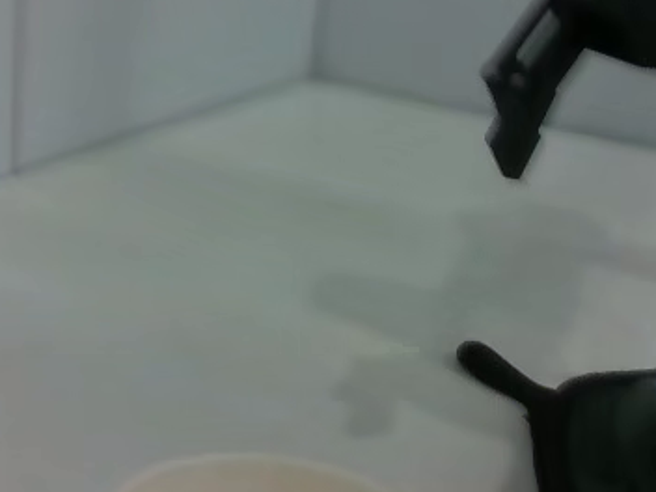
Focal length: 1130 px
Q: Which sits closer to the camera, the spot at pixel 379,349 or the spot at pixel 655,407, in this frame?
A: the spot at pixel 655,407
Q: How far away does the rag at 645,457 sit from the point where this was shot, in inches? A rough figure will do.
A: about 15 in
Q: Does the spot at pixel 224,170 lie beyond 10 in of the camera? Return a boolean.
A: true
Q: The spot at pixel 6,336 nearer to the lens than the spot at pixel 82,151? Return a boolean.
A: true
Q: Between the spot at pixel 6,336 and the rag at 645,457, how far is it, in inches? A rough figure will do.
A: about 10 in
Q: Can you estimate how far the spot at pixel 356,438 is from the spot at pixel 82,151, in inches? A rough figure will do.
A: about 13 in
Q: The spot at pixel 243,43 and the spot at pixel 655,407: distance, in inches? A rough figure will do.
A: about 20 in
